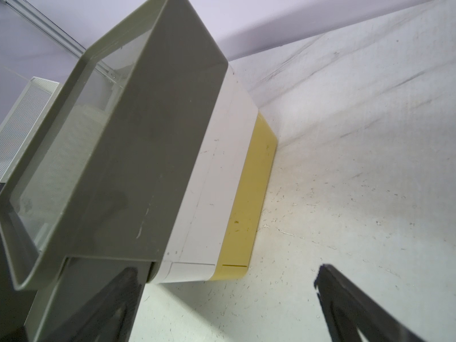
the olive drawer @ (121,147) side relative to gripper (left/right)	left
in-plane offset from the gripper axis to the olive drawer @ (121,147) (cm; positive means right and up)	[-6.1, 4.7]
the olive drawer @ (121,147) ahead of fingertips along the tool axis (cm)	4.1
